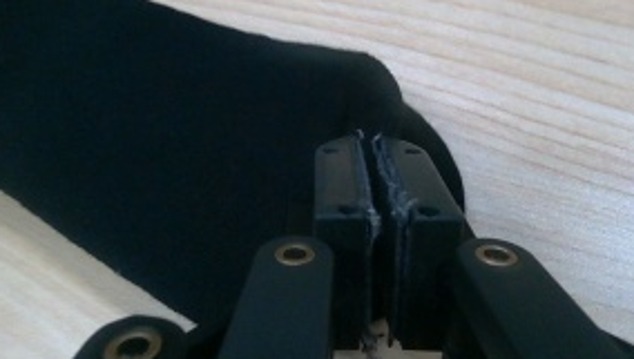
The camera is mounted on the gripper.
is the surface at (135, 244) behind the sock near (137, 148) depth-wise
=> No
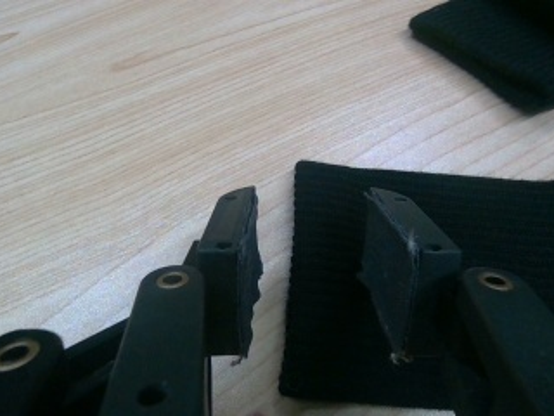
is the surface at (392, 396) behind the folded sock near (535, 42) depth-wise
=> No
